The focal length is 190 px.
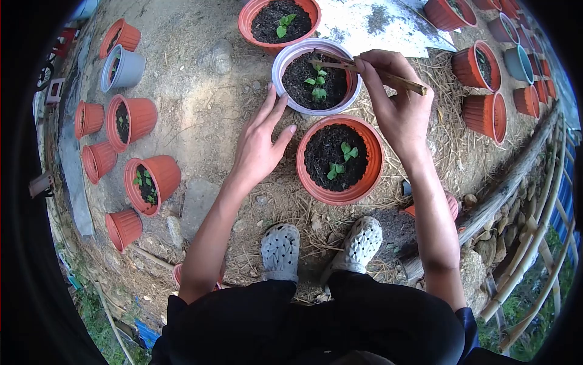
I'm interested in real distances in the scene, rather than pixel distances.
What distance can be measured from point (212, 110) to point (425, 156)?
523 mm

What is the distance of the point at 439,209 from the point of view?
0.737ft

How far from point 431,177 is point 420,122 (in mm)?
85

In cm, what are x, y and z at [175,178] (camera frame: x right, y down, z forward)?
(-36.6, -2.7, 45.3)

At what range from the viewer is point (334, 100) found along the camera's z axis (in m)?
0.36

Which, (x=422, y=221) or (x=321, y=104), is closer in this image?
(x=422, y=221)

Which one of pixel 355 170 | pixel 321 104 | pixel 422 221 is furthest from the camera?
pixel 355 170

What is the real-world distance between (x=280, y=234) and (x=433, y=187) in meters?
0.39

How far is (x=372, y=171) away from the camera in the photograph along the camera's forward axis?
380mm

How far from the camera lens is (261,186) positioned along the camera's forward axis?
50.8 cm

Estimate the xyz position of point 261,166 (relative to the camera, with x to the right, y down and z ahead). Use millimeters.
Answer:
(-65, -34, 301)

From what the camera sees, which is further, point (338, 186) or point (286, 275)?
point (286, 275)

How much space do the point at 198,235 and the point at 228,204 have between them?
0.09 m

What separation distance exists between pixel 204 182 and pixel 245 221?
168 mm

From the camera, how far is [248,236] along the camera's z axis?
0.55m

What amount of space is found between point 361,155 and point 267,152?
0.21 meters

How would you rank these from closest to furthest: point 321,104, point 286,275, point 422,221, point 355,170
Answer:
point 422,221 < point 321,104 < point 355,170 < point 286,275

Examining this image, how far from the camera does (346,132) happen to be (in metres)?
0.38

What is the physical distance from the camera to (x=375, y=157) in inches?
14.55

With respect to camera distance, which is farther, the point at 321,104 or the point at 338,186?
the point at 338,186

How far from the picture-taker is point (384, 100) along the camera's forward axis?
18.1 centimetres

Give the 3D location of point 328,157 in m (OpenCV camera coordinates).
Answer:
(0.057, -0.063, 0.390)

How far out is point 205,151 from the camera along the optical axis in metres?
0.48
